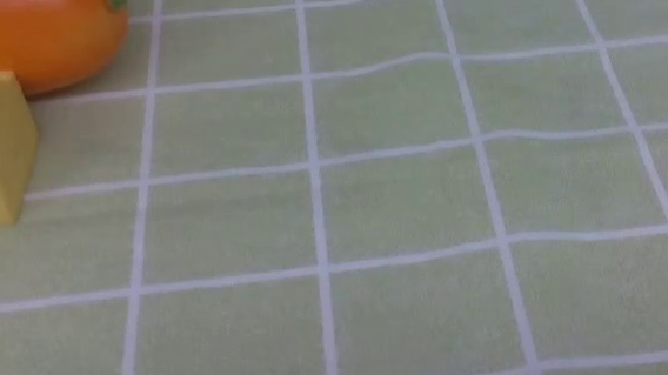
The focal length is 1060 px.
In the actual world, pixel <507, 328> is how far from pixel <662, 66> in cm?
11.6 cm
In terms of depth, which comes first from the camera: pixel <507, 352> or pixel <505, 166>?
pixel <507, 352>
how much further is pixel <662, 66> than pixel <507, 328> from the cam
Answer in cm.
6.4 cm
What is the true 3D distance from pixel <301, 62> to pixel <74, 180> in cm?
8.0 cm
